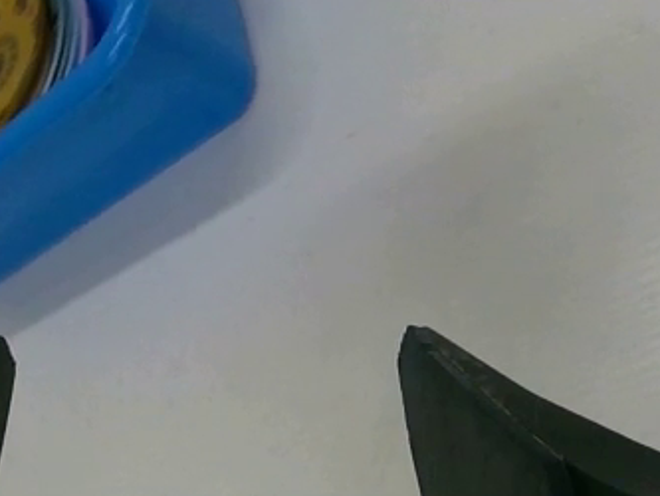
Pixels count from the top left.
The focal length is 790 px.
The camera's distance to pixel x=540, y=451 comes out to 8.9 cm.
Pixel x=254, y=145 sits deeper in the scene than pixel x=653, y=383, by 14.1 cm.
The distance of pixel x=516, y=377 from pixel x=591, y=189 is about 8.3 cm.
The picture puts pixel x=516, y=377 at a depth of 33.7 cm.
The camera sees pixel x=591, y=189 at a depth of 33.3 cm.
